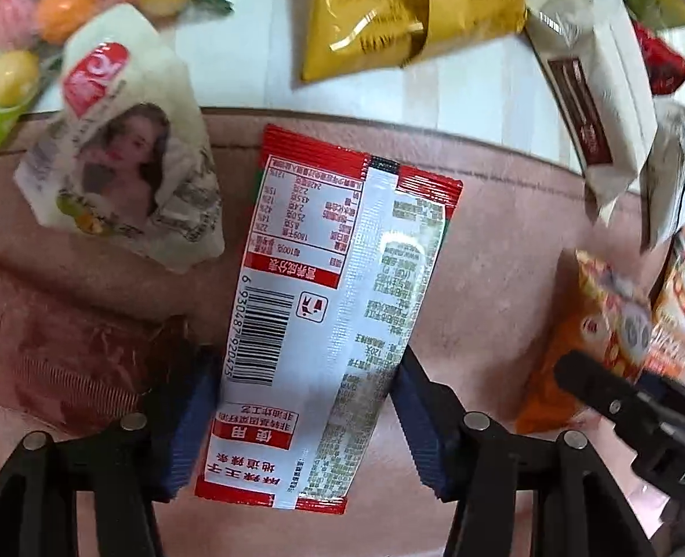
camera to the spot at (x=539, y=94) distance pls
That's 116 mm.
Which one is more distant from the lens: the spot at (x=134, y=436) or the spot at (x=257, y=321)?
the spot at (x=257, y=321)
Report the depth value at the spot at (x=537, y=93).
It's about 116 mm away.
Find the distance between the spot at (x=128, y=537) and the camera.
That's 37 mm.
